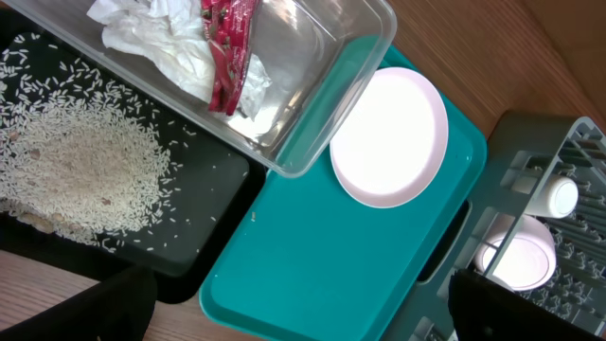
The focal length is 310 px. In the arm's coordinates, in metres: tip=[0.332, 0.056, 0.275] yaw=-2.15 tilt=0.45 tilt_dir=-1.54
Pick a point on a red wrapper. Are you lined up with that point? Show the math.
Red wrapper: pixel (228, 14)
Where the gripper would land: (213, 153)
Error right in the image ≈ 0.015 m
Error up in the image ≈ 0.136 m
Image right, in the arm's axes = (cos(yaw), sin(yaw)) = (cos(-2.15), sin(-2.15)) = (-0.547, -0.837)
Image up, in the arm's axes = (-sin(yaw), cos(yaw)) = (0.837, -0.547)
Move = error right × image right + error up × image up = 0.015 × (-0.547, -0.837) + 0.136 × (0.837, -0.547) = (0.106, -0.087) m
Goal = tip + move = (0.332, 0.056) + (0.106, -0.087) = (0.438, -0.031) m
Distance to move = √(0.106² + (-0.087)²) = 0.137 m
Lined up (within 0.02 m)? 0.137 ≥ 0.02, so no
